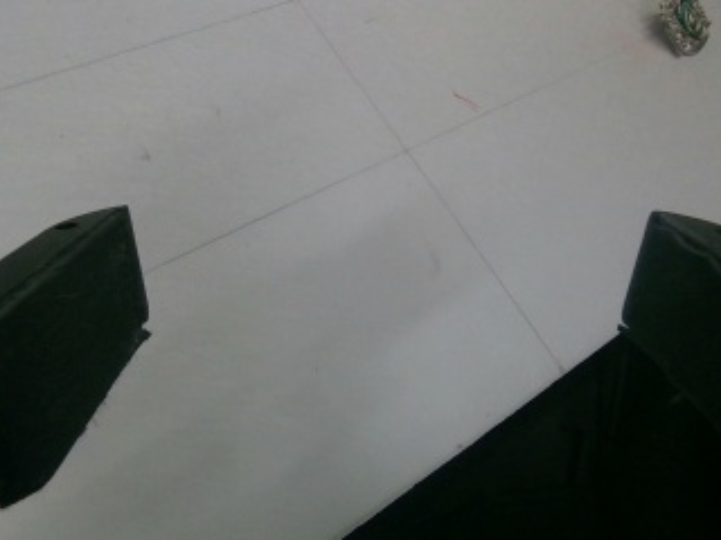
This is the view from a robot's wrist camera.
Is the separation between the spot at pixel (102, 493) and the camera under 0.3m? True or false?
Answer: True
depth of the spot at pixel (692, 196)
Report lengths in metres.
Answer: ~0.226m
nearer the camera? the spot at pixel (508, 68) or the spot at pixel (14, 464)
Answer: The spot at pixel (14, 464)
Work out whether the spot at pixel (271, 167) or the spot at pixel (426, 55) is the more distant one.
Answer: The spot at pixel (426, 55)
